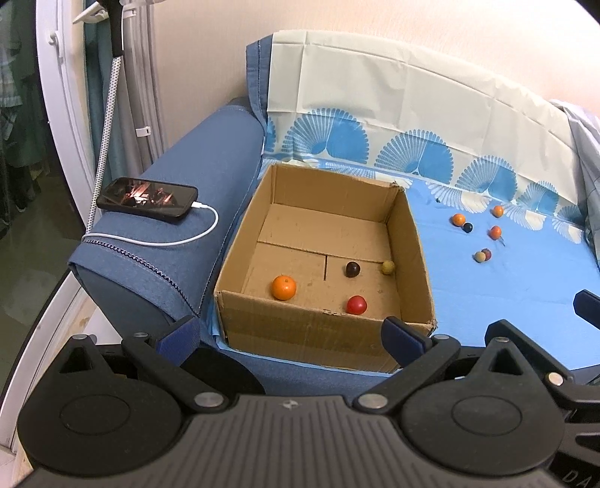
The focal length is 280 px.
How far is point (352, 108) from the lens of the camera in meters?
0.716

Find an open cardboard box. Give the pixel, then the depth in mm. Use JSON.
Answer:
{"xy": [322, 334], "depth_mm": 335}

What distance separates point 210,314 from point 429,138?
2.543ft

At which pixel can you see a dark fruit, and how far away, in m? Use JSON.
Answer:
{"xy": [352, 269], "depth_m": 0.478}

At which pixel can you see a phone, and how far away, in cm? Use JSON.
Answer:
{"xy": [147, 197], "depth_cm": 36.8}

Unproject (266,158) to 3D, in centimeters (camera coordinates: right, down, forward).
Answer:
(-8.0, -27.7, 80.2)

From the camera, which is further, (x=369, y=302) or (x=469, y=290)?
(x=469, y=290)

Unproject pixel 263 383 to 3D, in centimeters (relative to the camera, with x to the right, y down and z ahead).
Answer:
(-4.3, 19.6, 38.2)

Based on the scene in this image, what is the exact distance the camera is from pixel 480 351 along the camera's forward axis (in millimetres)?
77

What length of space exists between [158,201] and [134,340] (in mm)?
331

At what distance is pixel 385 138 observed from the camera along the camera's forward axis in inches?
29.65

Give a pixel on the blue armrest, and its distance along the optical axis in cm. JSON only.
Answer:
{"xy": [198, 161], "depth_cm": 49.1}

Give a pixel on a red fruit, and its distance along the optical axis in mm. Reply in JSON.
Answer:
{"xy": [356, 304], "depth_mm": 413}

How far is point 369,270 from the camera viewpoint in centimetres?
49.9

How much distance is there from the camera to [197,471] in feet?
0.120

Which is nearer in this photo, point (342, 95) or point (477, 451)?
point (477, 451)

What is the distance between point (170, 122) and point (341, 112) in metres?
0.708

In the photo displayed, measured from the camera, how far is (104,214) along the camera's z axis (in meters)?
0.350

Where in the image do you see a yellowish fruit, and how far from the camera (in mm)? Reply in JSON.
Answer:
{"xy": [388, 267], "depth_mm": 483}

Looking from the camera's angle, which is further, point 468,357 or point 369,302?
point 369,302

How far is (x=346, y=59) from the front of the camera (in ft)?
2.102

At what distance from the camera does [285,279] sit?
16.77 inches

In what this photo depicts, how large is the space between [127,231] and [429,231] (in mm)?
640
